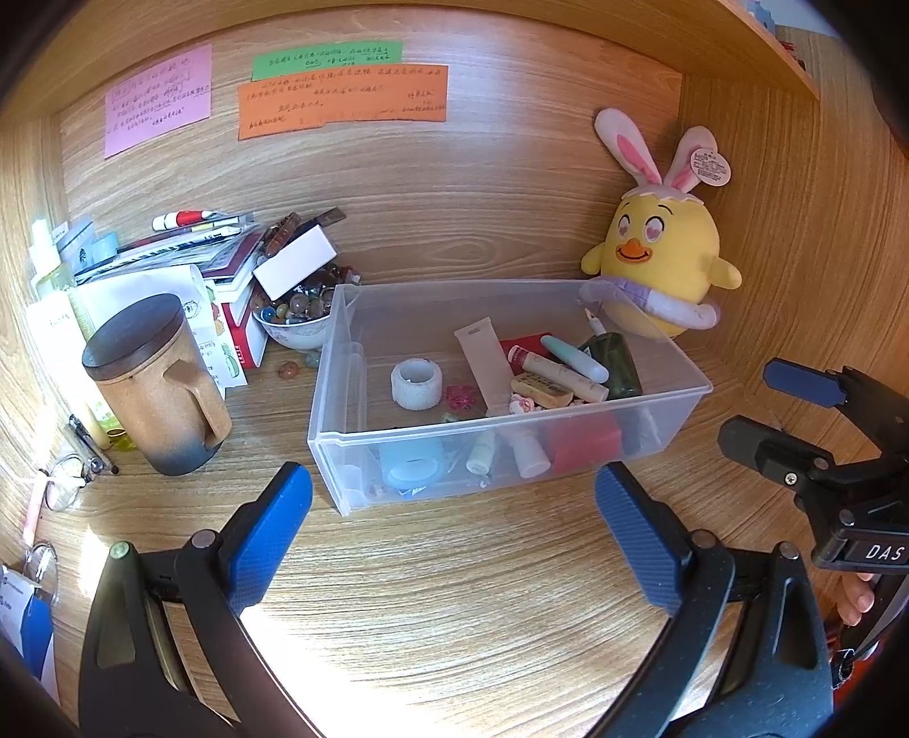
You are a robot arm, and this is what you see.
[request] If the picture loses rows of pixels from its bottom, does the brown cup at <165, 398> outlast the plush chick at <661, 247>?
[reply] no
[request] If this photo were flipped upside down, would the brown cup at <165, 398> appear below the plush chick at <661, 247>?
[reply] no
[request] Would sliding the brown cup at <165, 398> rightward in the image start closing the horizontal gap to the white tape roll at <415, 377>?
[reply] yes
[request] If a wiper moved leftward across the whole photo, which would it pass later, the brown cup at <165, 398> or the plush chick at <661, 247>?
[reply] the brown cup
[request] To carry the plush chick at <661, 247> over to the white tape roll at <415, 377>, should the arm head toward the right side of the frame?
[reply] no
